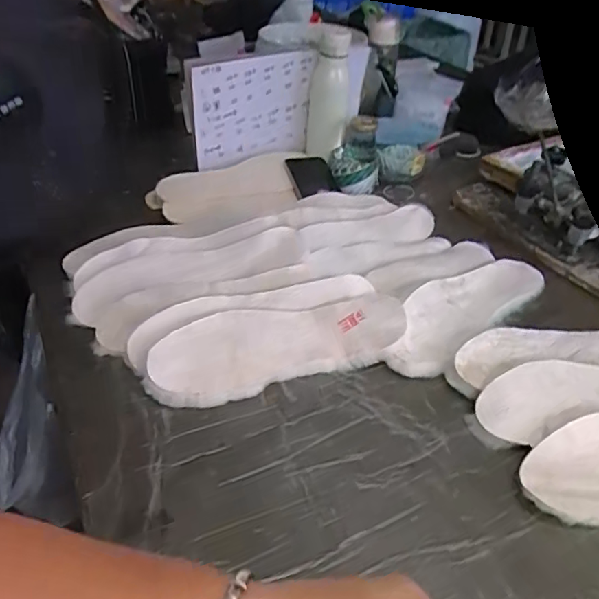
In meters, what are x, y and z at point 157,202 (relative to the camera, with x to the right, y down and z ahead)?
(-0.216, -0.148, 0.819)

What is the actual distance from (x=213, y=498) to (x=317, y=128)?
67.5 cm

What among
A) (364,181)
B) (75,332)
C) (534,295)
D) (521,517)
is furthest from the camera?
(364,181)

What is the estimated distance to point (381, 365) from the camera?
0.592 meters

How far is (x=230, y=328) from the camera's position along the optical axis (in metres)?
0.588

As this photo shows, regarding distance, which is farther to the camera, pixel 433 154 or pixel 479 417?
pixel 433 154

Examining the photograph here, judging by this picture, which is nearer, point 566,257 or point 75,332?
point 75,332

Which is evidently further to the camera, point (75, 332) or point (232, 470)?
point (75, 332)

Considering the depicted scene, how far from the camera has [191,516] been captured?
451 mm

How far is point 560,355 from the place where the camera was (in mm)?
608

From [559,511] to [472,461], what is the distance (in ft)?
0.264

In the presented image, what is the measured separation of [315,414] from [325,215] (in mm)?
333

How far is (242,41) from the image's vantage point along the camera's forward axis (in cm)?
110.0

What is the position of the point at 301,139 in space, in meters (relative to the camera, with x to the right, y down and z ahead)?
(0.004, -0.286, 0.961)

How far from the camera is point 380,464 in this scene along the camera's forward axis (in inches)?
19.65

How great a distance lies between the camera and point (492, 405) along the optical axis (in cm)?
53.5

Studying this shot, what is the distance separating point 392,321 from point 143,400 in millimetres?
279

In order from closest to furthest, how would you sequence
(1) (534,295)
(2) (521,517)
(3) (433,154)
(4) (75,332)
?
(2) (521,517) → (4) (75,332) → (1) (534,295) → (3) (433,154)

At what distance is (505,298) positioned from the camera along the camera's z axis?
0.689 meters

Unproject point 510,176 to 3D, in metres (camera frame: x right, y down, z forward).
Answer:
(0.353, -0.205, 0.901)

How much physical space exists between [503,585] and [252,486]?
0.217 metres

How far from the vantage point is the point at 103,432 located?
476 mm

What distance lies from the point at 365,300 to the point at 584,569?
328 millimetres
